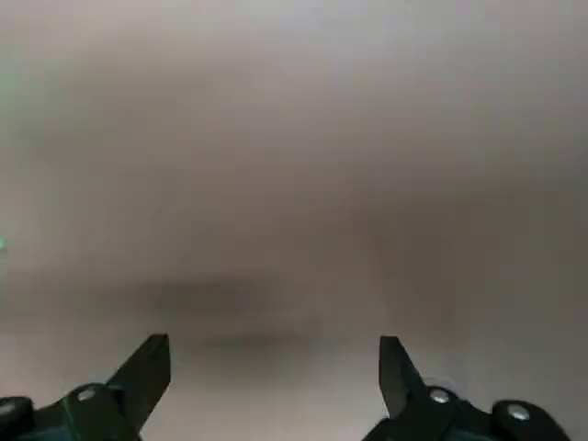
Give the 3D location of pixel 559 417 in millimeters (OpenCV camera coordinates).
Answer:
(148, 108, 199)

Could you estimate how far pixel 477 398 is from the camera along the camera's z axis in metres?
0.205

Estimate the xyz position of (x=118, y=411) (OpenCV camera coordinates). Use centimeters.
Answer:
(-4.3, 4.5, 8.6)

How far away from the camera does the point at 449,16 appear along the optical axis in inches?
6.53

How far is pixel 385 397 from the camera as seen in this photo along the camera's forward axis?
0.415ft

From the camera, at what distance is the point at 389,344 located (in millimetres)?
129

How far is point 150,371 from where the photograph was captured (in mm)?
122

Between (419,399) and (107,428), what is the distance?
76mm

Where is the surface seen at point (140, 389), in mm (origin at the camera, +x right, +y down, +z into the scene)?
(-50, 53, 114)

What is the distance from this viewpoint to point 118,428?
77 millimetres

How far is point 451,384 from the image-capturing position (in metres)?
0.207

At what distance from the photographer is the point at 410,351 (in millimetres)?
209

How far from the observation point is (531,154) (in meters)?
0.171
